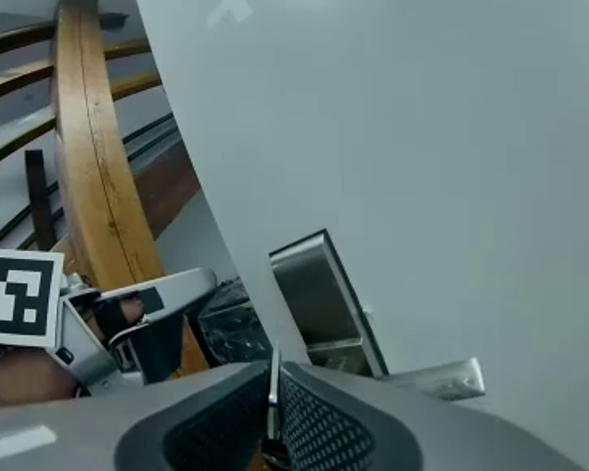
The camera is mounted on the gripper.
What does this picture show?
A gripper with dark textured fingers holds a thin metal piece near a pale panel with metal hardware, while another device with a black-and-white marker and curved wooden beams appear on the left.
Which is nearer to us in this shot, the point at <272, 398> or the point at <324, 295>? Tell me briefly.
Closer: the point at <272, 398>
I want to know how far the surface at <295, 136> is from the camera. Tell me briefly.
About 214 mm from the camera.
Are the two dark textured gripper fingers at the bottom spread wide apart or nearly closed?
nearly closed
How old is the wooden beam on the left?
The photo can't show how old the beam is.
